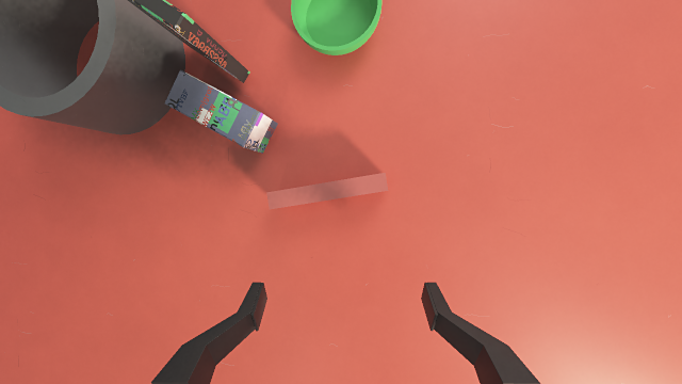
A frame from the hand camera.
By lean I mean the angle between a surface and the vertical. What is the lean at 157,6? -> 89 deg
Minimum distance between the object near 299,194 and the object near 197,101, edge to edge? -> 0.027m
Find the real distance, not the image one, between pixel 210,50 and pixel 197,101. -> 0.029m
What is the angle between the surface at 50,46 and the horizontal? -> 90 deg
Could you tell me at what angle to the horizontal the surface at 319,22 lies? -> 0 deg
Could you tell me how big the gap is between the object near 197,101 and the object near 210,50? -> 0.012m
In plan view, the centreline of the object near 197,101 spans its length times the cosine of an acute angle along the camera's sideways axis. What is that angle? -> 29 deg
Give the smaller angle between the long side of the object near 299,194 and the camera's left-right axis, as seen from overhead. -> 9 deg
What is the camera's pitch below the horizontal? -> 82 deg
